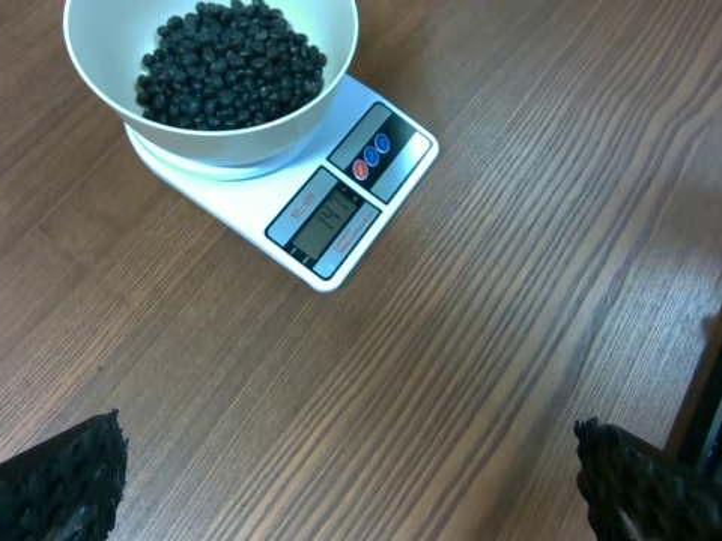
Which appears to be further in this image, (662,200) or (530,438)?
(662,200)

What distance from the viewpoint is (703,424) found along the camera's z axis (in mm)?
331

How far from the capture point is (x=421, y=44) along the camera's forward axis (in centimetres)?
42.2

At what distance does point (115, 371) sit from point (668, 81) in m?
0.52

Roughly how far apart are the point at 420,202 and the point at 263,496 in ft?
0.76

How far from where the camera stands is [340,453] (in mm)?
311

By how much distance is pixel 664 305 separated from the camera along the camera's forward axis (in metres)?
0.37

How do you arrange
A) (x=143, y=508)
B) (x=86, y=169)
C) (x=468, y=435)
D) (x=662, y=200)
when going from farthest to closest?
(x=662, y=200)
(x=86, y=169)
(x=468, y=435)
(x=143, y=508)

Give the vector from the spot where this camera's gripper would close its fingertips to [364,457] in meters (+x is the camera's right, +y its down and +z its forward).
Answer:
(0.003, 0.086, 0.217)

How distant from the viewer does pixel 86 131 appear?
361 mm

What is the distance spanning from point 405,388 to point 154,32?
11.81 inches

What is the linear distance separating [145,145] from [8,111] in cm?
12.5

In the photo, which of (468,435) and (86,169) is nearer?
(468,435)

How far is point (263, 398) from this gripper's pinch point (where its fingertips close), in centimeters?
23.4

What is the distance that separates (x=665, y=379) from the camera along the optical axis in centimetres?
35.2

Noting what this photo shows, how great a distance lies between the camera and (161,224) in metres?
0.34

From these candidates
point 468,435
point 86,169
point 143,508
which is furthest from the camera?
point 86,169

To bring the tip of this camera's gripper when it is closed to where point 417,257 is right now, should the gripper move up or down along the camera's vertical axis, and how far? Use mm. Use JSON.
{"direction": "up", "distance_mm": 43}

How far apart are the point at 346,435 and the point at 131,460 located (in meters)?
0.13

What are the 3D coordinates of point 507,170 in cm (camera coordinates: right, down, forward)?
(11.8, -8.0, 39.1)

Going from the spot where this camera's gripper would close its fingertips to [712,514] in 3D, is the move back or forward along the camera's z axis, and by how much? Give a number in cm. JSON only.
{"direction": "back", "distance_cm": 3.2}

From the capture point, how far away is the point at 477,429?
0.33 meters

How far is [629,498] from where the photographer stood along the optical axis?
82 millimetres

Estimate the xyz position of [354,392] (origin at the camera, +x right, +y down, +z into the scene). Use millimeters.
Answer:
(-4, 81, 323)

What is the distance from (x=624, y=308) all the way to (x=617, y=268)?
3.2cm

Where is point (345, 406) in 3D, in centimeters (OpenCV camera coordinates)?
(-1.0, 8.9, 32.0)

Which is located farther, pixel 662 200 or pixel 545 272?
pixel 662 200
